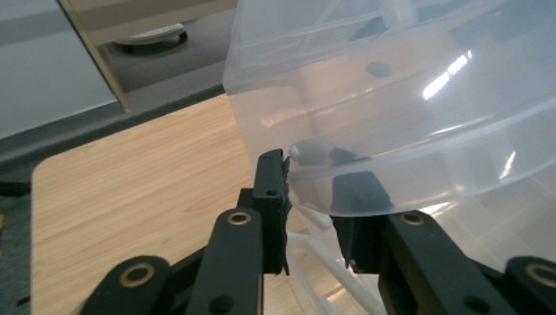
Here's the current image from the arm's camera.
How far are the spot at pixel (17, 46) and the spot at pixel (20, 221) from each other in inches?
roughly 24.6 inches
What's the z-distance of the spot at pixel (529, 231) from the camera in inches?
roughly 12.0 inches
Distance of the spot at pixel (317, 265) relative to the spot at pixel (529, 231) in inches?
roughly 9.1 inches
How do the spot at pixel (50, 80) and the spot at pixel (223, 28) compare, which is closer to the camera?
the spot at pixel (50, 80)
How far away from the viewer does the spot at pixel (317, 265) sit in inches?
roughly 11.3 inches
